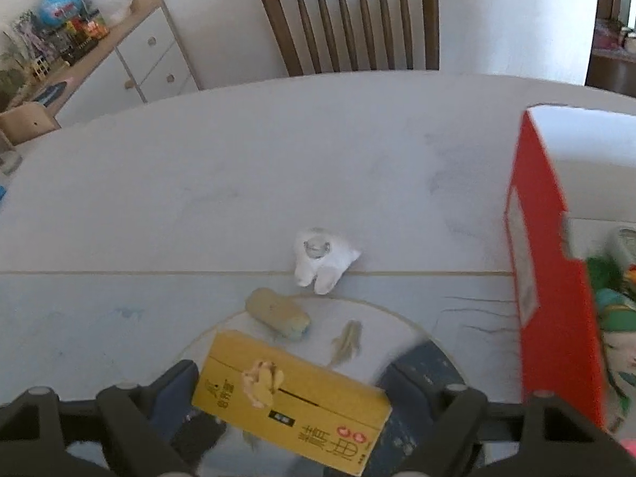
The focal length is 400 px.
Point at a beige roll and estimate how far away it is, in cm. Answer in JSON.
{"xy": [277, 314], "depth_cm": 28.5}
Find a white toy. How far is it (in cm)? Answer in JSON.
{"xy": [322, 258], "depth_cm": 28.8}
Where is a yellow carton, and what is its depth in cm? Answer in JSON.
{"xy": [304, 408], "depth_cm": 12.4}
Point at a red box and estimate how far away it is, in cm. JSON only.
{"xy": [556, 317], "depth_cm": 17.5}
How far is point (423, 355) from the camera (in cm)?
25.7
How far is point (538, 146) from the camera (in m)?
0.195
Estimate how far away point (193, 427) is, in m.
0.265
